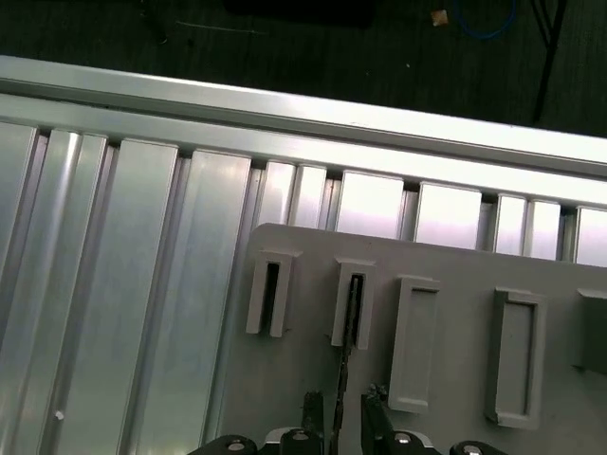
Q: What's the straight distance from point column 579, row 419 over to point column 577, row 227? Answer in inches.
A: The distance is about 3.6 in.
Q: Estimate how far from the lens point column 579, row 419 is. Answer in inches.
A: About 6.8 in from the camera.
Q: what is distance of point column 395, row 164 to the camera
Answer in inches.
A: Looks like 7.5 in.
Q: Tell me the distance from the viewpoint to point column 300, row 366. Answer in inches.
A: Roughly 7.0 in from the viewpoint.
